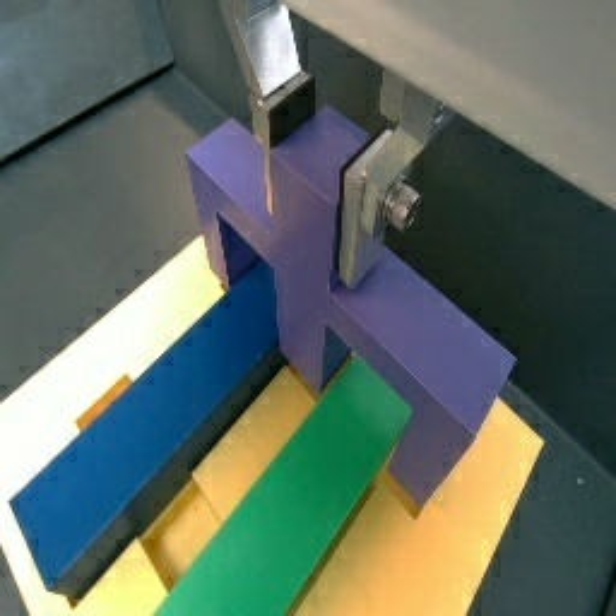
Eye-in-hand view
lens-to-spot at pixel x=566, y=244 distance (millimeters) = 239
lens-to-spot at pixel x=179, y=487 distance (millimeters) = 198
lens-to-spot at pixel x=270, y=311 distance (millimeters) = 211
